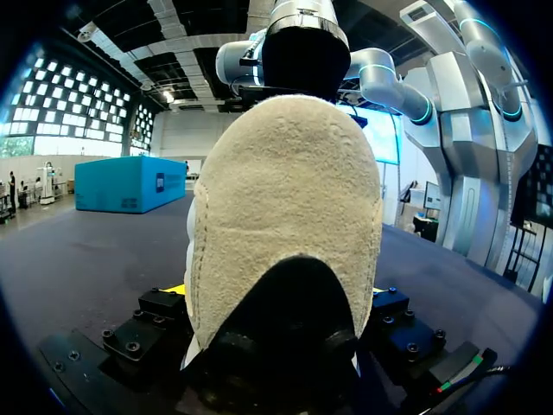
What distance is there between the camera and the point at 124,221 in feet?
0.93

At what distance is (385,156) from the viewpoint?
1.77 metres

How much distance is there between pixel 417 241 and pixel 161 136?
7.60 metres

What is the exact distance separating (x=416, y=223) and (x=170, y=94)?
7.61 metres

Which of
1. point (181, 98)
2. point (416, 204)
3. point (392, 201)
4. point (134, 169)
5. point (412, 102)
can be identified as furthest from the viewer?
point (181, 98)

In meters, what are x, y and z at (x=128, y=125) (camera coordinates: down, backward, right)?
(-2.867, -4.108, -4.866)

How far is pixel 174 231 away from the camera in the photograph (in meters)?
0.28

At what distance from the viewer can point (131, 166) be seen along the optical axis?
320 millimetres

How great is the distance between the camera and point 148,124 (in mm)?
5143

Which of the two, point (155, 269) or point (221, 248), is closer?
point (221, 248)

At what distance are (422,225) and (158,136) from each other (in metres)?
8.00

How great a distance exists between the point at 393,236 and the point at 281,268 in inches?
15.21

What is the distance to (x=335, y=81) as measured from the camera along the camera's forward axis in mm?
112

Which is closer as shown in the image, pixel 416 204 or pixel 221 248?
pixel 221 248

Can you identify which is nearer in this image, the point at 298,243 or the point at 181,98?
the point at 298,243

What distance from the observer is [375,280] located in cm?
16.6

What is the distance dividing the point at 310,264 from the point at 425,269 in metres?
0.25

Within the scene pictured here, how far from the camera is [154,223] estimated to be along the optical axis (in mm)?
301

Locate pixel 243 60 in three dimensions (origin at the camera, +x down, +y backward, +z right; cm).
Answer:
(-16.6, -14.6, -3.4)

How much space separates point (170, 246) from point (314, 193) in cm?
22.7

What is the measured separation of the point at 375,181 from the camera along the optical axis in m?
0.06

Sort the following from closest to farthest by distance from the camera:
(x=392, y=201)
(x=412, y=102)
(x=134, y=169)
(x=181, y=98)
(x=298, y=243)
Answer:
1. (x=298, y=243)
2. (x=134, y=169)
3. (x=412, y=102)
4. (x=392, y=201)
5. (x=181, y=98)

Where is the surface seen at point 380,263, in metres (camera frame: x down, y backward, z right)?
(0.069, -0.208, 0.142)
